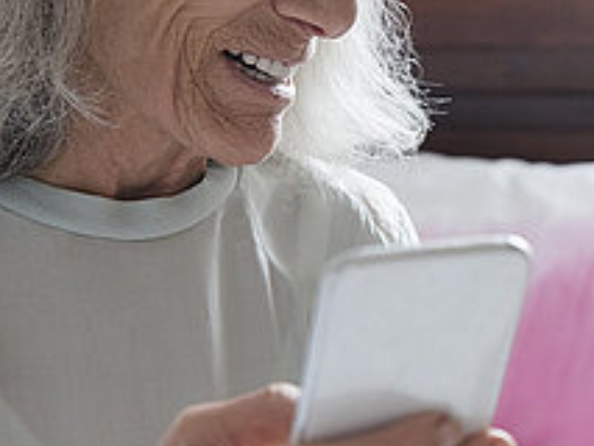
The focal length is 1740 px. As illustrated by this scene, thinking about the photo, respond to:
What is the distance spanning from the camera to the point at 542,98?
254 cm

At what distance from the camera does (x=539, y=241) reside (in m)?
2.12

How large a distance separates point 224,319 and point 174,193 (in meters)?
0.09

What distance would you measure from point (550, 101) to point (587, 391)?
2.13 ft

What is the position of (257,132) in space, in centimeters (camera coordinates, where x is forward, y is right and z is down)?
(114, -2, -6)

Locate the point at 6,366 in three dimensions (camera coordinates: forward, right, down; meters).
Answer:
(1.12, -0.18, 0.09)

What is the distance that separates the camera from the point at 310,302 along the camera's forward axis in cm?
122

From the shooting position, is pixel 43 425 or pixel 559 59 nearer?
pixel 43 425

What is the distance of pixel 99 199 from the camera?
118 centimetres

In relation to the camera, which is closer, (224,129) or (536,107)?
(224,129)

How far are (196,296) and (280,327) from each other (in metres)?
0.07

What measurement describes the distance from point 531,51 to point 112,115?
4.69 feet

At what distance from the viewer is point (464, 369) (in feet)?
2.45

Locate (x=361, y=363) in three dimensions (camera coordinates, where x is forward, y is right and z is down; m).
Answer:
(0.71, 0.03, 0.06)

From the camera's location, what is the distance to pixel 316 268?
1.23 meters

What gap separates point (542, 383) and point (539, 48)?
0.67m

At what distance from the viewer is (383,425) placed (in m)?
0.73

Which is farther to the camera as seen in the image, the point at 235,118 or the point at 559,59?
the point at 559,59

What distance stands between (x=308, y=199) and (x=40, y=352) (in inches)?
9.4

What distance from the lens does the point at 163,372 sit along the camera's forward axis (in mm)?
1154

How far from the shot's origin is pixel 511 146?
2564 millimetres
